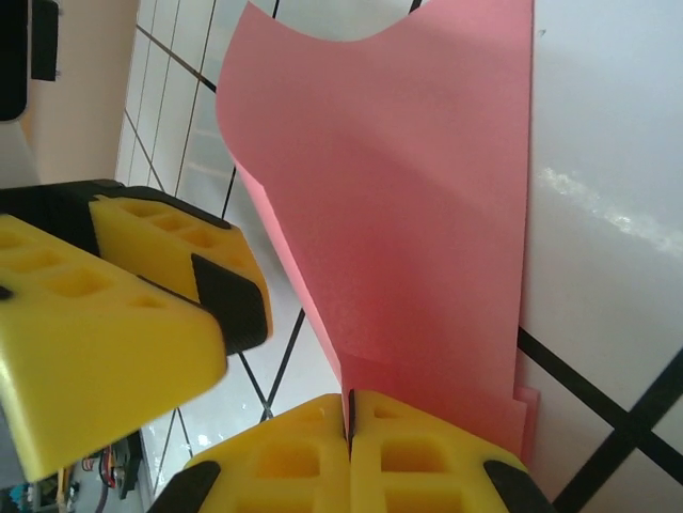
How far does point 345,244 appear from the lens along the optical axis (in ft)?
0.366

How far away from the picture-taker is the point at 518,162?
9.1cm

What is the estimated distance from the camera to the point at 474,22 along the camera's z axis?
101 millimetres

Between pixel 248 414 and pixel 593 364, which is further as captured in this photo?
pixel 248 414

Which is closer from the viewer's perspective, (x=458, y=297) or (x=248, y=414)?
(x=458, y=297)

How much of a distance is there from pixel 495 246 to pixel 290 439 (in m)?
0.058

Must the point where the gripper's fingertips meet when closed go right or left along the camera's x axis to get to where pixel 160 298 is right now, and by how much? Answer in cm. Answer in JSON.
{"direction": "left", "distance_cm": 3.8}

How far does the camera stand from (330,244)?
0.112m

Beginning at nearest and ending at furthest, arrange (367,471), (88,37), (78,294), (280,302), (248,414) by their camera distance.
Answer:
(367,471) → (78,294) → (280,302) → (248,414) → (88,37)

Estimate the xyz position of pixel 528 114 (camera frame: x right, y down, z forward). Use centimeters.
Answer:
(4.0, -3.1, 8.9)

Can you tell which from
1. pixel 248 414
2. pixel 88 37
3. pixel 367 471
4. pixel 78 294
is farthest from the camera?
pixel 88 37

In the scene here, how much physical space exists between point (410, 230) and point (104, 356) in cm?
7.2

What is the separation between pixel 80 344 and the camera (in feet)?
0.241

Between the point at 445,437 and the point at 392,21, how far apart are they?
0.384 ft

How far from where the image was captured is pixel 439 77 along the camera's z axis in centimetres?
10.7

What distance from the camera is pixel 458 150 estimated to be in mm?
101

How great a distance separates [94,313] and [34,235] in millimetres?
36

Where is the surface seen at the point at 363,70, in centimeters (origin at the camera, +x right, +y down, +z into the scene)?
(0.7, -5.7, 12.5)

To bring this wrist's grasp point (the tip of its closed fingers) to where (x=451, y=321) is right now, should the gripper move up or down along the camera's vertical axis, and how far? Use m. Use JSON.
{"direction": "up", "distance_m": 0.020}

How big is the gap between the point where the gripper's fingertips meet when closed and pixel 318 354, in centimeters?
6.0

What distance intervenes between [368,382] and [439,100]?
0.072 metres

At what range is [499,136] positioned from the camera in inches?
3.70

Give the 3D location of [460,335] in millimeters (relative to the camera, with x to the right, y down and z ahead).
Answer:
(27, 17, 96)

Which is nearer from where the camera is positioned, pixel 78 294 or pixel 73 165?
pixel 78 294

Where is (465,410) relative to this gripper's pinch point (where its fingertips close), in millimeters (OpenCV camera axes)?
(26, -1, 0)

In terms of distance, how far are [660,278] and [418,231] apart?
0.050 metres

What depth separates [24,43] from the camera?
4.55 inches
